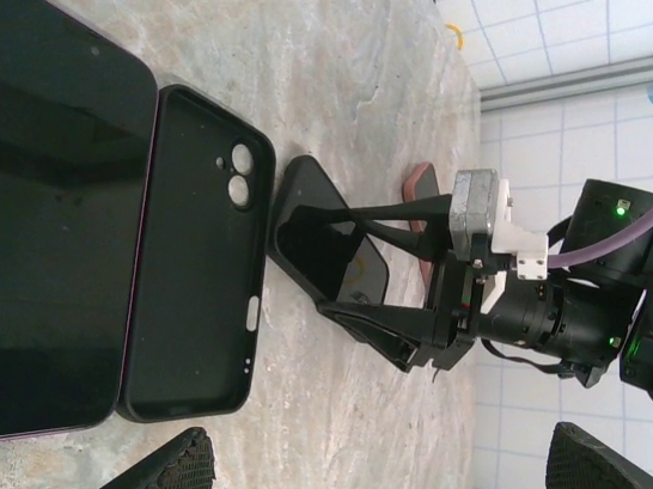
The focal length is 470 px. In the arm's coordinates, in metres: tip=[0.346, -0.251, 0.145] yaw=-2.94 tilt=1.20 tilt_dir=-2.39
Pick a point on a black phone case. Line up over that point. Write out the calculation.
Black phone case: pixel (190, 352)
Spot straight below the gripper: (19, 399)
Gap right in the picture: about 0.075 m
Gap up in the picture: about 0.008 m
Picture right, in the arm's axes = (cos(yaw), sin(yaw)) = (cos(-2.94), sin(-2.94)) = (-0.980, -0.200)
Picture up, in the arm's axes = (-sin(yaw), cos(yaw)) = (0.200, -0.980)
Move = gap right * picture right + gap up * picture up = 0.075 * (-0.980, -0.200) + 0.008 * (0.200, -0.980) = (-0.072, -0.023) m
New position = tip + move = (0.346, -0.251) + (-0.072, -0.023) = (0.274, -0.274) m
Length of the move = sqrt((-0.072)^2 + (-0.023)^2) = 0.076 m
Lined up to begin with (within 0.02 m)? 0.076 >= 0.02, so no
